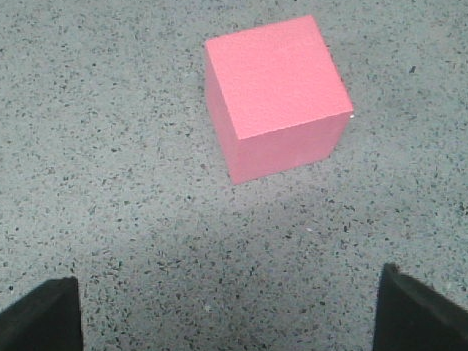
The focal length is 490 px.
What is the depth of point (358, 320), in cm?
26.0
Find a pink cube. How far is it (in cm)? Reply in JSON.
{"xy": [279, 104], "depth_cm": 23.8}
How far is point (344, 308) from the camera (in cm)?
26.2
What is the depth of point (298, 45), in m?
0.250
